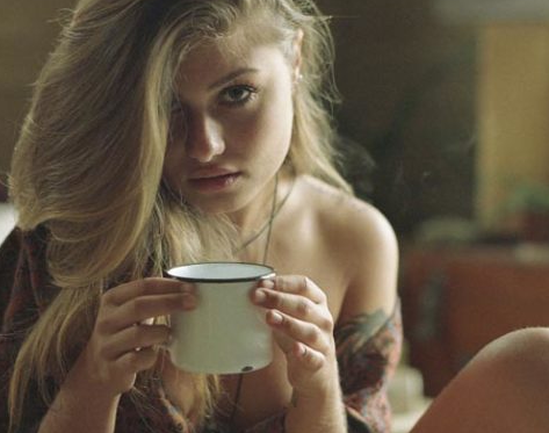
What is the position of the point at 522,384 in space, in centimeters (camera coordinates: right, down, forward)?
(22, 15, 135)

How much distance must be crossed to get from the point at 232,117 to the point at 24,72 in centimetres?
311

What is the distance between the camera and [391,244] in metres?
1.61

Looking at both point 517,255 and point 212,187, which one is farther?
point 517,255

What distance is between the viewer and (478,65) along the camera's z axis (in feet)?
13.0

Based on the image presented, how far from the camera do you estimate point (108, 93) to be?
4.52ft

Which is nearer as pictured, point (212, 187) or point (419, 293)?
point (212, 187)

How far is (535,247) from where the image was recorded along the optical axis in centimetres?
360

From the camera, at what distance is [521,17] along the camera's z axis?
4248 millimetres

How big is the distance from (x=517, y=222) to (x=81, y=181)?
7.97ft

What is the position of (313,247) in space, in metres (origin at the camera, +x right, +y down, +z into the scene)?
(0.04, 0.03, 1.58)

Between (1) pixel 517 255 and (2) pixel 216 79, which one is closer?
(2) pixel 216 79

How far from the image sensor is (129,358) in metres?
1.27

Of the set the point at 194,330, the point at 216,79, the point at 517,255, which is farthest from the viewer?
the point at 517,255

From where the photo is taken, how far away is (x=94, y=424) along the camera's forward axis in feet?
4.42

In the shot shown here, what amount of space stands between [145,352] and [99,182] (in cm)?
19

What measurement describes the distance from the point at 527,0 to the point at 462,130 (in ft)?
1.36

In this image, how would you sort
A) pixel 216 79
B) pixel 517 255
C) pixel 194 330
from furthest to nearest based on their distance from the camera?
1. pixel 517 255
2. pixel 216 79
3. pixel 194 330

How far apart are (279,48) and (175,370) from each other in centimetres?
33

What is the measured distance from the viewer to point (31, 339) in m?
1.42

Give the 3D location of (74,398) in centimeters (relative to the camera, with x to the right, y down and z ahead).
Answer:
(-18, 16, 135)

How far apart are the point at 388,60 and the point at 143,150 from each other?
3.38m

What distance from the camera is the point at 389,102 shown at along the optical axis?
4648 mm
